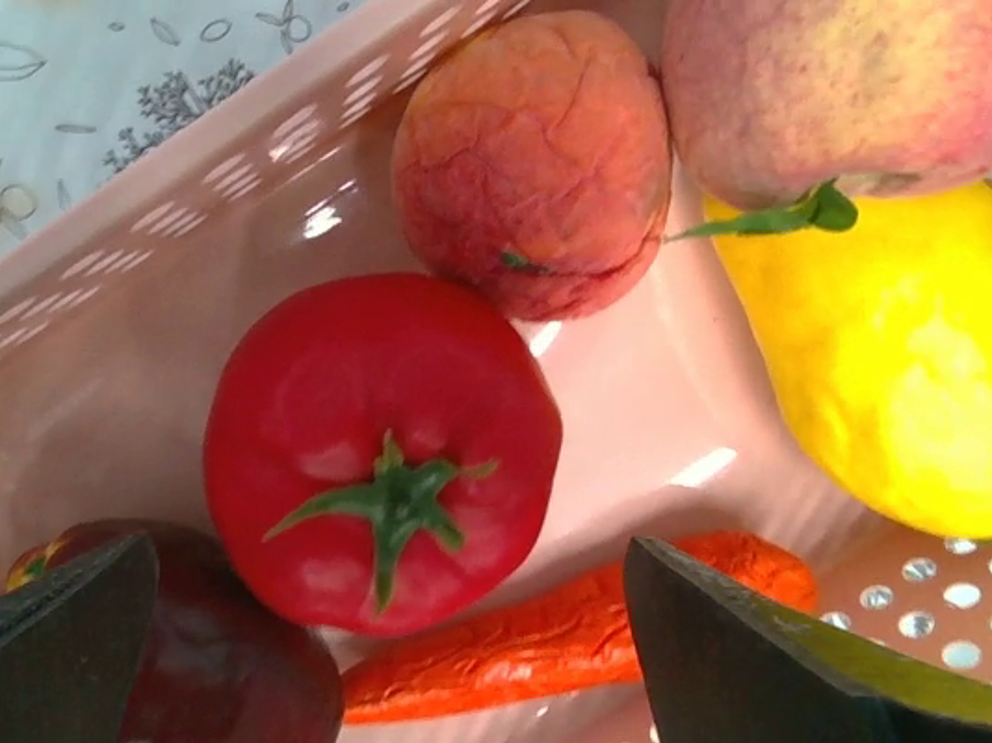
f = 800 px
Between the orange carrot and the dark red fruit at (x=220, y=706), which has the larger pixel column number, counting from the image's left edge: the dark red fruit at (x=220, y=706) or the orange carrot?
the orange carrot
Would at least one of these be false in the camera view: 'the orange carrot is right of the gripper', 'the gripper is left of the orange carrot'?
no
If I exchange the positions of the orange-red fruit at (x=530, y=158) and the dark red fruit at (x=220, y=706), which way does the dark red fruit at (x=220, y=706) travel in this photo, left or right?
right
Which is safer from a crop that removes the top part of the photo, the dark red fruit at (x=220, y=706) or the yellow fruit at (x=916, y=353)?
the dark red fruit
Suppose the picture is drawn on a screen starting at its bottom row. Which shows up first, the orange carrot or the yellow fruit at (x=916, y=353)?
the orange carrot
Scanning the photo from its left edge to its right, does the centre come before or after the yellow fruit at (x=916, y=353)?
before
